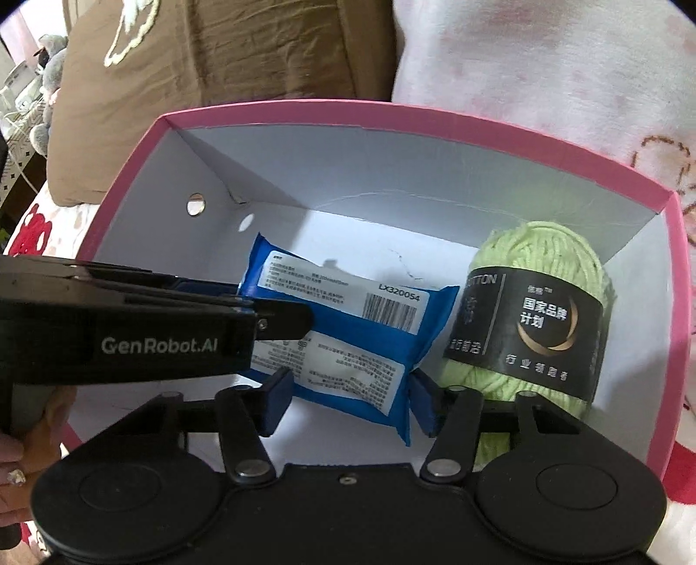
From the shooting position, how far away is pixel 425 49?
117mm

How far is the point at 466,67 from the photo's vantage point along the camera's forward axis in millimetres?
110

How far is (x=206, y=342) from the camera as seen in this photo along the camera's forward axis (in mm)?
88

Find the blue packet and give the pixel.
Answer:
[348, 330]

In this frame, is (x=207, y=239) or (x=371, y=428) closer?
(x=371, y=428)

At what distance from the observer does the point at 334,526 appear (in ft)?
0.143

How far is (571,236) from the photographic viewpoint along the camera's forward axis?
0.368 ft

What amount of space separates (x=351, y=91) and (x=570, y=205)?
0.428ft

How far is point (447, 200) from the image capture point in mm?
155

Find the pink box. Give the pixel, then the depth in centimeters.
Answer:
(278, 110), 13.0 centimeters

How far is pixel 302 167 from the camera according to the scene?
176 mm

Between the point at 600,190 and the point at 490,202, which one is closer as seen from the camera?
the point at 600,190

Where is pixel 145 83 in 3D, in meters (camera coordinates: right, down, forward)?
(-0.154, -0.167, 0.170)

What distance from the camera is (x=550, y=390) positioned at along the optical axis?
0.099 metres

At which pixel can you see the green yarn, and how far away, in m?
[543, 313], 0.105 m

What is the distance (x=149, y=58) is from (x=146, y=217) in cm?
12.5

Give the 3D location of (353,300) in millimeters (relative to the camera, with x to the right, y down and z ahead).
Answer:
(3, -1, 154)

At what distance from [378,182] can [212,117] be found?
10.0 centimetres

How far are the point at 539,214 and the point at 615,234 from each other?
4.0 centimetres

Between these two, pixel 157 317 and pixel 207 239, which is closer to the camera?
pixel 157 317
